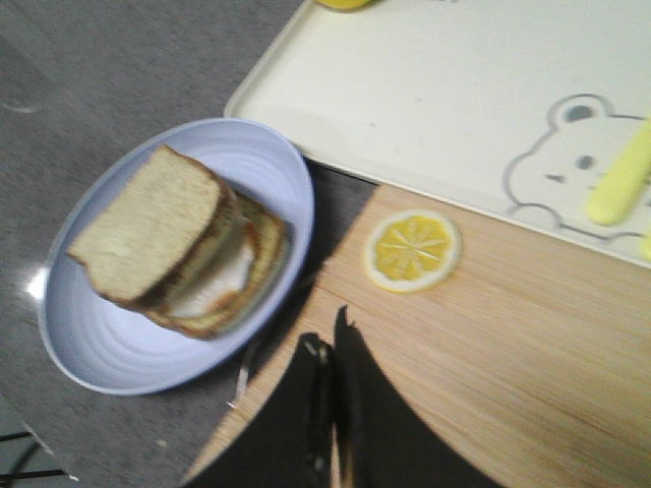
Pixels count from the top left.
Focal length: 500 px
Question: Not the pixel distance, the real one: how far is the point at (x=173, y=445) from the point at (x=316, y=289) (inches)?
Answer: 5 in.

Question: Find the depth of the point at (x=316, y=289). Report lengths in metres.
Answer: 0.32 m.

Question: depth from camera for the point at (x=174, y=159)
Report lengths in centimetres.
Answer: 35 cm.

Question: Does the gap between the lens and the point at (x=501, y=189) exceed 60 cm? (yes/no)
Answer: No.

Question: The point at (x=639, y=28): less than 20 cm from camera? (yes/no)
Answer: No.

